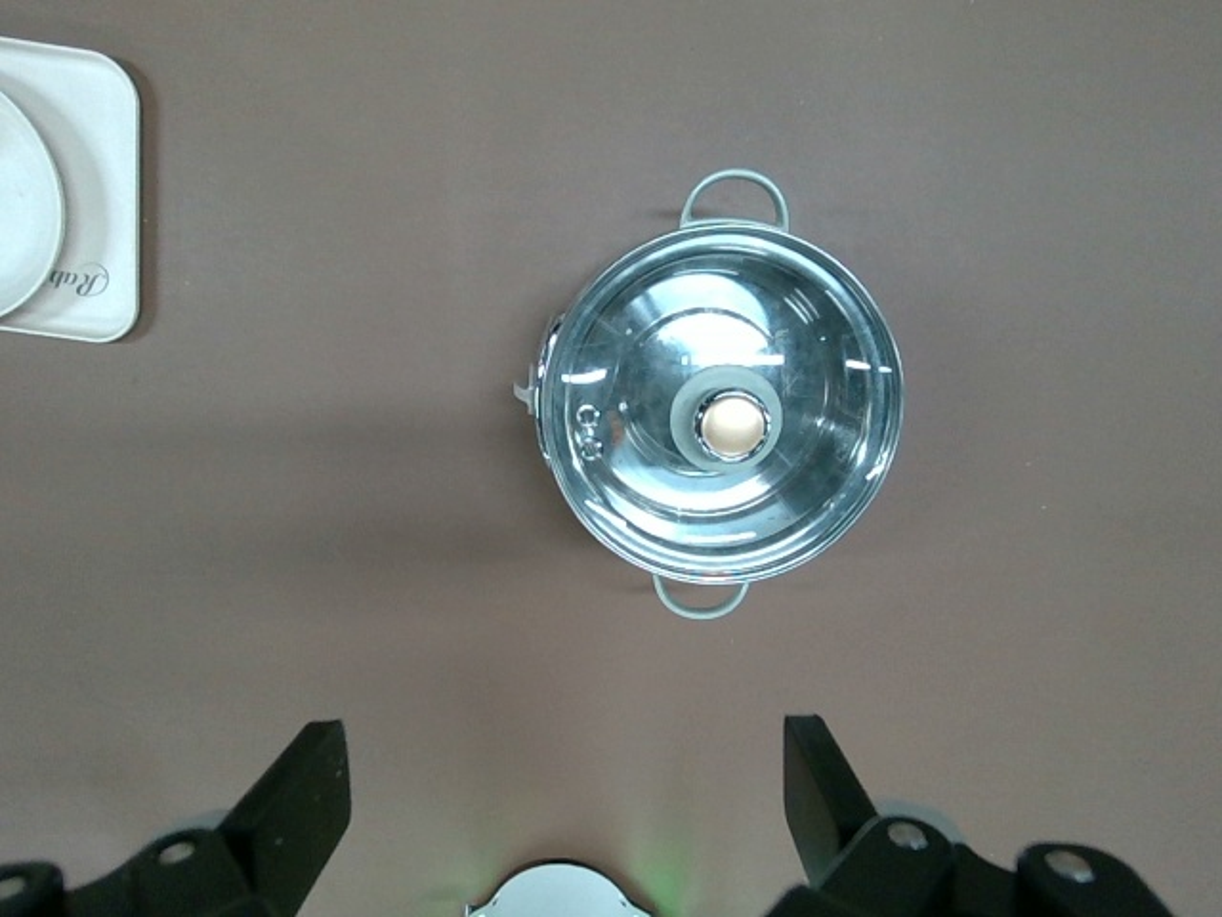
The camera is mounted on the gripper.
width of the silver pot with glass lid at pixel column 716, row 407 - 24.3 centimeters
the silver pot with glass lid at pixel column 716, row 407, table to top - 18.1 centimeters
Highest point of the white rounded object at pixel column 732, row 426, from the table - 18.3 centimeters
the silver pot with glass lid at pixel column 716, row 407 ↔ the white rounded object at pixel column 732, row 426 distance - 1.5 centimeters
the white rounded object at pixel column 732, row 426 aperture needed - 4.0 centimeters
